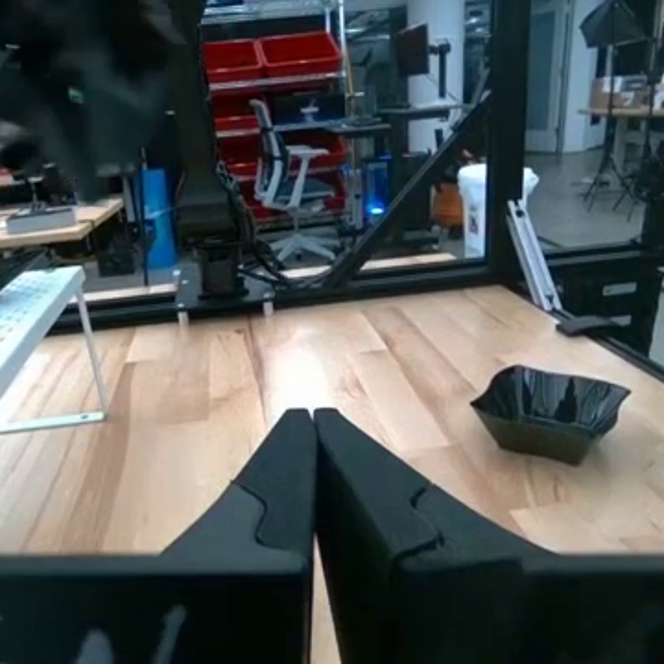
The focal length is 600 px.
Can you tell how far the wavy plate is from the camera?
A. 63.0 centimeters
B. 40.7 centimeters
B. 40.7 centimeters
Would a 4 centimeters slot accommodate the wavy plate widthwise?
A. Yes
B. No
B. No
